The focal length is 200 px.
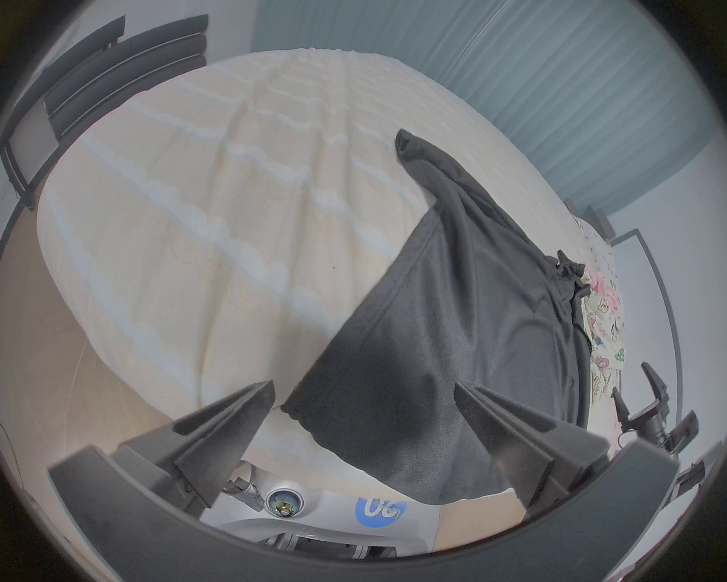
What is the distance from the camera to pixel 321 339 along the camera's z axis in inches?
4.29

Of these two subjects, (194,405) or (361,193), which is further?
(361,193)

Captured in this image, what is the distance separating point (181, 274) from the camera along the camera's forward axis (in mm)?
90

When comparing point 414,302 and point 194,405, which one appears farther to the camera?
point 414,302

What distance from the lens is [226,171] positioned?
0.120 m

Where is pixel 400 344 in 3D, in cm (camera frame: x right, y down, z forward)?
(2.4, 3.4, 12.0)

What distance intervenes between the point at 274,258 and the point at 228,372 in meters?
0.070

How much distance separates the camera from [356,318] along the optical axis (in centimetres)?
11.5

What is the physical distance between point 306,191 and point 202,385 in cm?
14.6

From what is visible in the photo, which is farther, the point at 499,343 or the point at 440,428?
the point at 499,343

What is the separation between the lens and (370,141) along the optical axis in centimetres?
19.6

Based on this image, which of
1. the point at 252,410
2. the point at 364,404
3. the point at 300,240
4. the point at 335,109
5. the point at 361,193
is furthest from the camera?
the point at 335,109

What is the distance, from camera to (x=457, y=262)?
16.3cm

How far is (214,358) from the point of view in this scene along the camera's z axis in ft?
0.280

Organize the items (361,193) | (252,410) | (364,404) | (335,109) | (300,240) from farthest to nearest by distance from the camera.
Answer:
(335,109)
(361,193)
(300,240)
(364,404)
(252,410)

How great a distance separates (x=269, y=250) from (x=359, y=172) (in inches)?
4.57

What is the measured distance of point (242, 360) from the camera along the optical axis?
0.090 m

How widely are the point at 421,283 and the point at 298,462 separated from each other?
5.50 inches

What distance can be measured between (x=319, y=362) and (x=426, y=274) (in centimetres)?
9.9

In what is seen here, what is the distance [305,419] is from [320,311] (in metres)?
0.061

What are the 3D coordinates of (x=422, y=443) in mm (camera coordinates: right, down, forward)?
(40, 100, 106)

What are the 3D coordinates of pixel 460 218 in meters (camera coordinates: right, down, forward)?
(0.096, -0.070, 0.174)

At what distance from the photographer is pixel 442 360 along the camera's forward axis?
0.127 m
